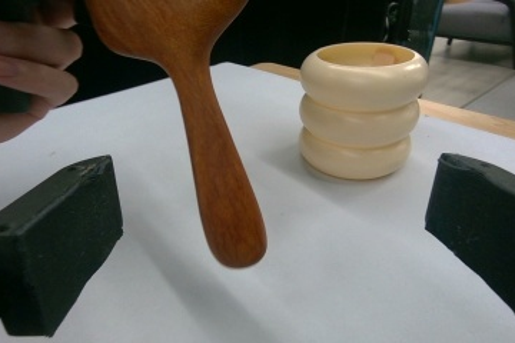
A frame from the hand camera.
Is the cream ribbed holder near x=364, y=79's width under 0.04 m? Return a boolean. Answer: False
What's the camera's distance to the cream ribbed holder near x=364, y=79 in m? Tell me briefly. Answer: Looking through the camera, the cream ribbed holder near x=364, y=79 is about 0.226 m away.
